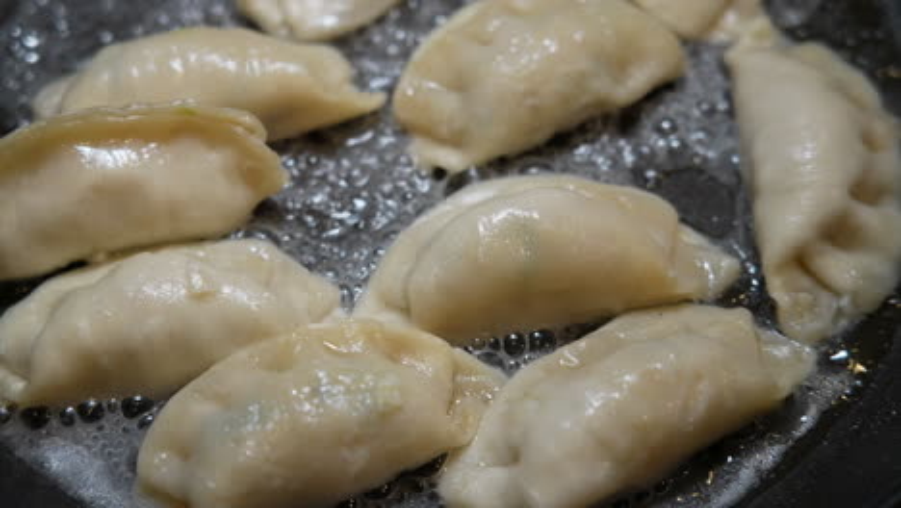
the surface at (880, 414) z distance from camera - 13.0 inches.
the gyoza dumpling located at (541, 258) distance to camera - 13.2 inches.
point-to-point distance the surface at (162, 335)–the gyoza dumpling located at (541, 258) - 3.4 inches.
